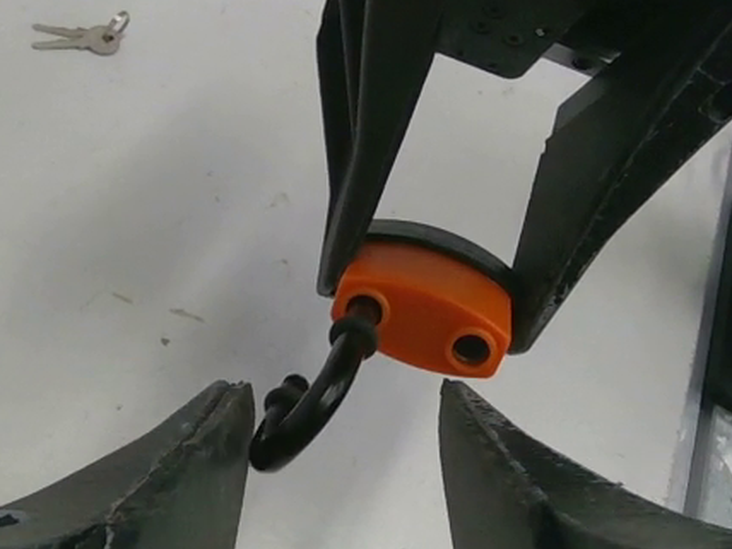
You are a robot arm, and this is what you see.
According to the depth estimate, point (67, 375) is 10 in from the camera.
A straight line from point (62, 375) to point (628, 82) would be 9 in long.
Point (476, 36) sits 7 in from the camera.
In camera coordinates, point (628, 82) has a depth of 6 in.
